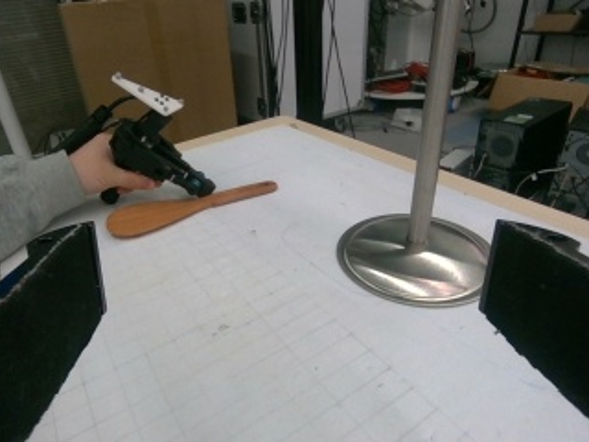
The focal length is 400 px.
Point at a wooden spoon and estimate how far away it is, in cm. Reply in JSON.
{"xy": [138, 218], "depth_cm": 49.5}
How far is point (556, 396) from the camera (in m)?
0.251
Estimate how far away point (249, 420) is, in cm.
25.8
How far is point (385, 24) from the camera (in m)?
3.236
